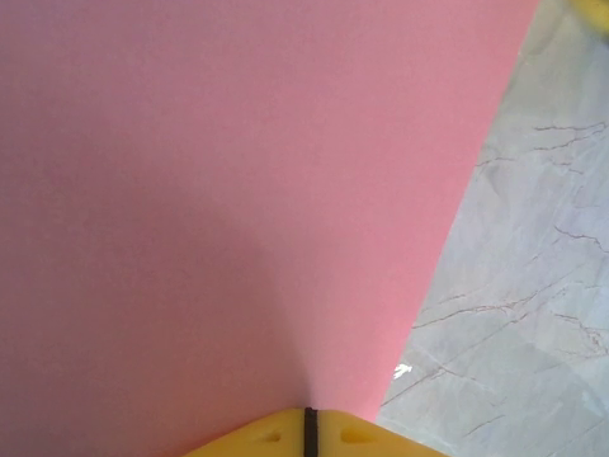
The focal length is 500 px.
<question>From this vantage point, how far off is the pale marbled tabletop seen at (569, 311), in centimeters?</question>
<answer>14.8cm, roughly.</answer>
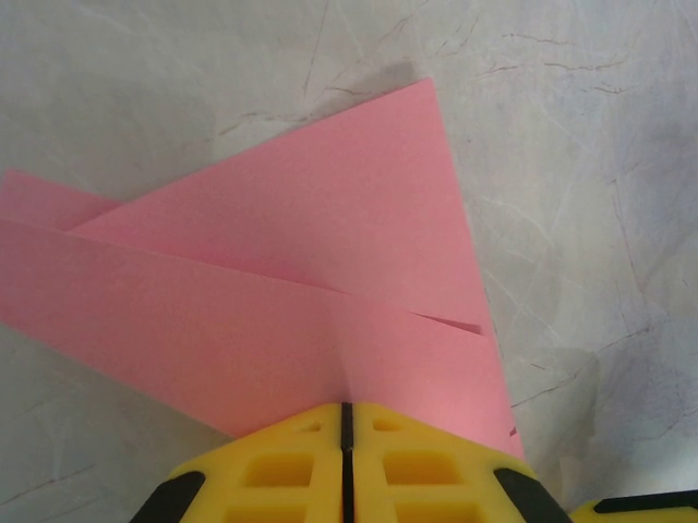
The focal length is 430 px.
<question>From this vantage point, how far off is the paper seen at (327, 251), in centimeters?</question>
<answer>8.3cm, roughly.</answer>
